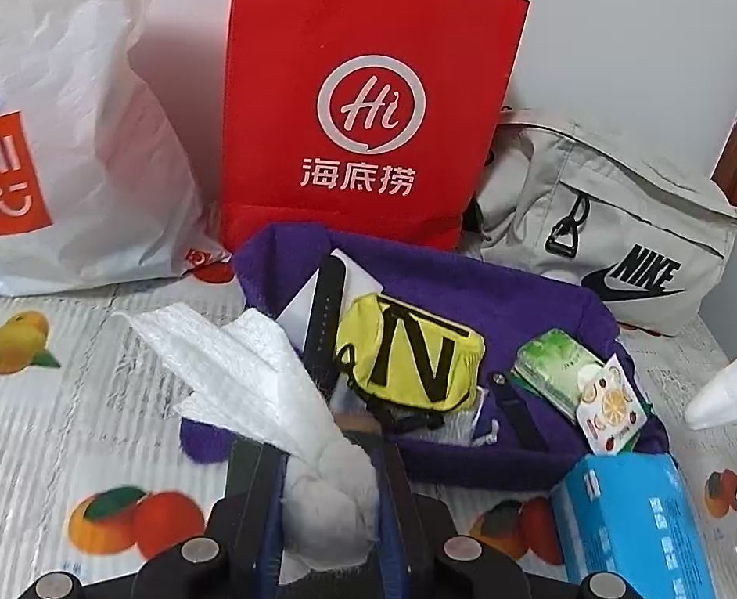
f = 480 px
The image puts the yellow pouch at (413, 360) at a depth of 33 cm.
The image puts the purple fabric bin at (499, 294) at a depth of 45 cm.
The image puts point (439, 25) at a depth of 32 cm.
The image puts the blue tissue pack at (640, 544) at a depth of 23 cm.
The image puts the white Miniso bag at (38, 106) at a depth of 22 cm.
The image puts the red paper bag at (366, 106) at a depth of 36 cm.
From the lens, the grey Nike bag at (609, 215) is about 42 cm away.
